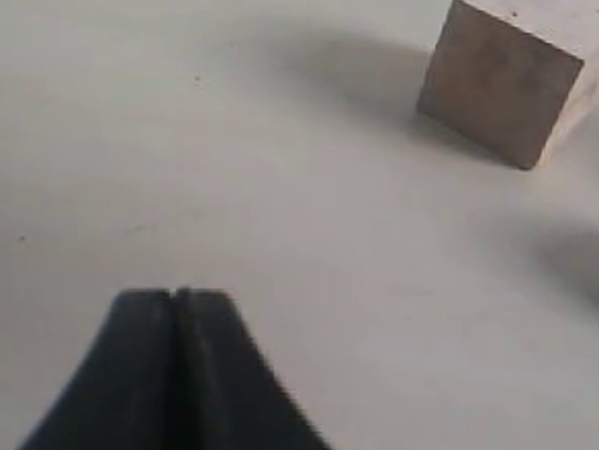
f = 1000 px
How far is point (344, 158) from where the picture was taken? No need to be exact.
I'd estimate 17 inches.
Tell me the distance from the camera to point (571, 113). No need to be exact.
Roughly 18 inches.
Estimate, in the real 3D scene, the distance from point (446, 424) to point (344, 158). No need to be exact.
I get 5 inches.
depth from camera for point (3, 336)
No need to be exact.
The camera is 13 inches from point (3, 336).
